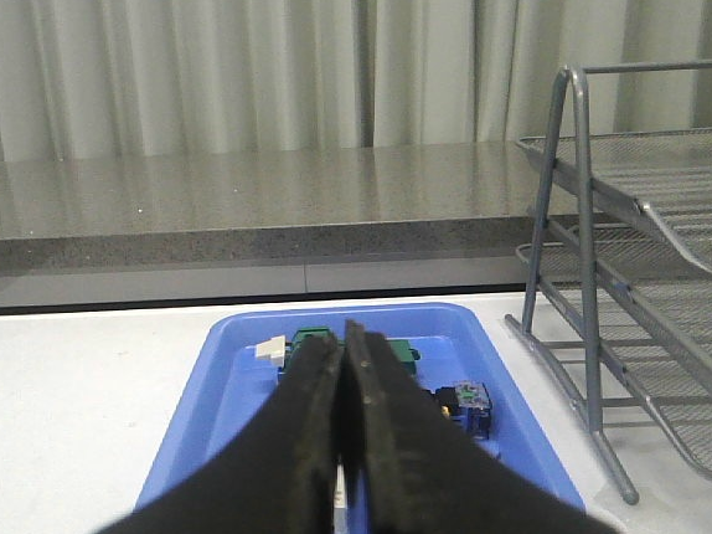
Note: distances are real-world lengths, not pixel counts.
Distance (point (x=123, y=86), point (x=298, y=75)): 36 centimeters
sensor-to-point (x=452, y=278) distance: 74 centimeters
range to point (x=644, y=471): 44 centimeters
